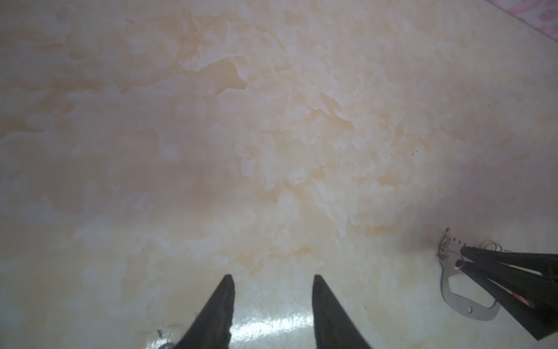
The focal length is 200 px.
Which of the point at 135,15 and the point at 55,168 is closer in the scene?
the point at 55,168

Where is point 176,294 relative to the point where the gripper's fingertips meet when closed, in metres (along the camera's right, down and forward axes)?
(-0.073, 0.036, 0.058)

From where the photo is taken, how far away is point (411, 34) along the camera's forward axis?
0.857 ft

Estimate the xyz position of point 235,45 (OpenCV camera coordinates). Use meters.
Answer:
(-0.034, -0.113, 0.183)

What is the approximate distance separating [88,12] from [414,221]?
0.366 meters

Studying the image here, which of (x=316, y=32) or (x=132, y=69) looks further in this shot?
(x=316, y=32)

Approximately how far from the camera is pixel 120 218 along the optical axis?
0.476 ft

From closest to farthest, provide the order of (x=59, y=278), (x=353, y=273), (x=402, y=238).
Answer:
(x=59, y=278), (x=353, y=273), (x=402, y=238)

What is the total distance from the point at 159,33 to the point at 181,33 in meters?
0.017

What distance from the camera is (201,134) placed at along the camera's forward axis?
16.8 centimetres

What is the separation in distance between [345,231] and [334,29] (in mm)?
211

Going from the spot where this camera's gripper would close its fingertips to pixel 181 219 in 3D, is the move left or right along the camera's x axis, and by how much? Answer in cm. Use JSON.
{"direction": "left", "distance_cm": 7.1}

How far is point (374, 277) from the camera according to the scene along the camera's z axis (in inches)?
8.32

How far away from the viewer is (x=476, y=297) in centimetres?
25.9

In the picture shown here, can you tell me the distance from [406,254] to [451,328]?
11.2 cm

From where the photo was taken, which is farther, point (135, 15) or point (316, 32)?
point (316, 32)

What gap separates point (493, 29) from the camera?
0.324 meters

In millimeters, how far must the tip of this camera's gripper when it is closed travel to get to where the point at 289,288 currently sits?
100

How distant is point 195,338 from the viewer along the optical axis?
6.1cm

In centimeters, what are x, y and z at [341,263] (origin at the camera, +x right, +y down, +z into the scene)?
(7.2, 8.5, 20.0)

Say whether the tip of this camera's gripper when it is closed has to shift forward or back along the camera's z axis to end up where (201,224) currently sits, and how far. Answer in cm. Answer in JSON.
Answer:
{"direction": "forward", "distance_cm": 6.8}

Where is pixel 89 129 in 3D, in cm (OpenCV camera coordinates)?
(-13.4, -3.1, 14.4)

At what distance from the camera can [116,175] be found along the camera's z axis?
0.147 m

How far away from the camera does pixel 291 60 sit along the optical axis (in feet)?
0.659

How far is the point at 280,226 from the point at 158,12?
203mm

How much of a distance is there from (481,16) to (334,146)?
36.2cm

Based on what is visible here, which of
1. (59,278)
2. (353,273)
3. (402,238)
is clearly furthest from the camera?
(402,238)
